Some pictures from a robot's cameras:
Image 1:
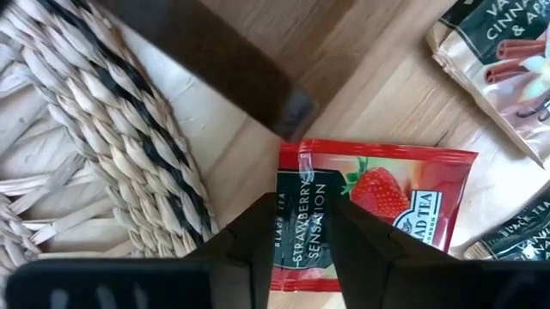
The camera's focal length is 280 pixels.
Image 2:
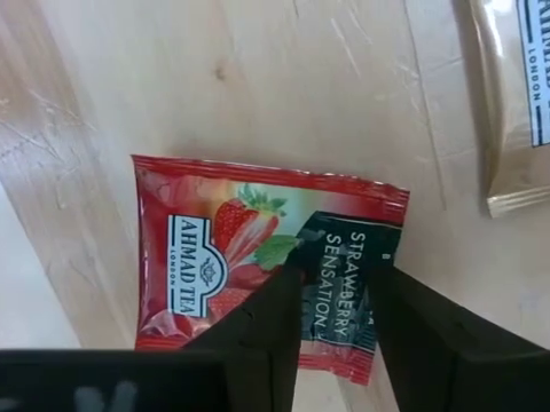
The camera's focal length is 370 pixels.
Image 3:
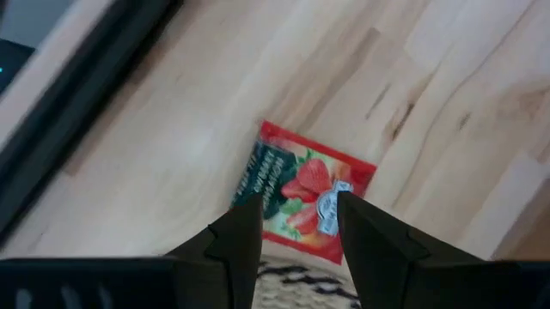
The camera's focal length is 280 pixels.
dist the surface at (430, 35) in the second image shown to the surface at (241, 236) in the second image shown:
6.4 cm.
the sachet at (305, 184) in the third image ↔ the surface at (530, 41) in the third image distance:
17.6 cm.
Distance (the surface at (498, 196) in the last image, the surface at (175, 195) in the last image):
20.8 cm.
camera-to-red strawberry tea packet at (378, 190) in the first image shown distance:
10.1 cm.
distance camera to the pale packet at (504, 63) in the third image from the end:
9.0 cm.
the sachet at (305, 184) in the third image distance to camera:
16.4 cm.
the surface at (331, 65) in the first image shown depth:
8.9 cm.
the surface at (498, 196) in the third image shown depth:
18.3 cm.
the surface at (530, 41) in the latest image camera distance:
18.1 cm.
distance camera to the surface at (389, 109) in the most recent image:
17.2 cm.
